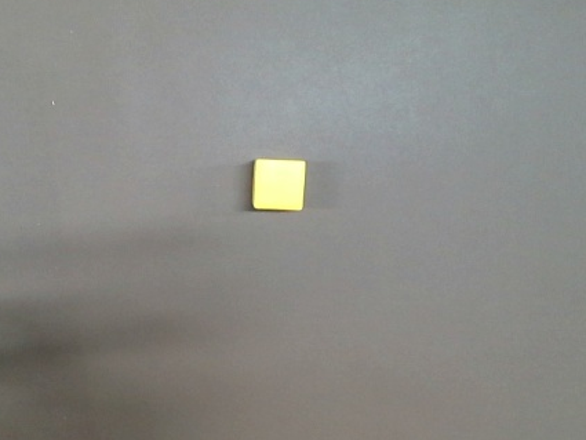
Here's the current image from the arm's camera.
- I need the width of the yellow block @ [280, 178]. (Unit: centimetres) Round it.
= 5
